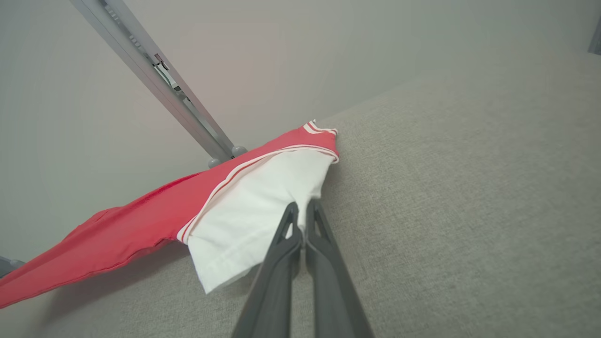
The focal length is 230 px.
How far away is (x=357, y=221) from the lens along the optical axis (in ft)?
0.60

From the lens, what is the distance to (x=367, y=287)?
0.479ft

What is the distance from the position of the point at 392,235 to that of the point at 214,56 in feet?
1.63

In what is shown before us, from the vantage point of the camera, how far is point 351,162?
9.33 inches

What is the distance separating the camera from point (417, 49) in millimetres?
507

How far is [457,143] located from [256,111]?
0.47m

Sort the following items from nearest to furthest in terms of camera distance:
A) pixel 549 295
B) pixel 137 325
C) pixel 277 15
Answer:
pixel 549 295 < pixel 137 325 < pixel 277 15

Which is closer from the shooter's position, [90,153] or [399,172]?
[399,172]

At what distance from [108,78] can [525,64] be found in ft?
2.32

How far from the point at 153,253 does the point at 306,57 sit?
1.491ft

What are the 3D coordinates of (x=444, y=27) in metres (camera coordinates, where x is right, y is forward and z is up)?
(0.311, 0.479, 0.300)

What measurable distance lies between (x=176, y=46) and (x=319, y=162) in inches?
18.58

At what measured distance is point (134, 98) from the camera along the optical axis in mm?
514

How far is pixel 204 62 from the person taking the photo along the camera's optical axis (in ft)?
1.62

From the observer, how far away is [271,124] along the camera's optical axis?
0.60 meters

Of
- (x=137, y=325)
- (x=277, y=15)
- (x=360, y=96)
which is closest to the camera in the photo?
(x=137, y=325)

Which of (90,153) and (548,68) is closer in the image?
(548,68)

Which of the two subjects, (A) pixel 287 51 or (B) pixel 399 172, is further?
(A) pixel 287 51

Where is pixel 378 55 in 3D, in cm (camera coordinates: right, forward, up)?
(17.6, 51.0, 25.2)

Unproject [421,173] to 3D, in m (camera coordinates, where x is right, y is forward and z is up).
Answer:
(0.103, 0.194, -0.005)

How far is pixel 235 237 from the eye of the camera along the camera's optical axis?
0.15m

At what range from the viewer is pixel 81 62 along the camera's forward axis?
0.45m

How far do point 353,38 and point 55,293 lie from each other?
66.6 cm
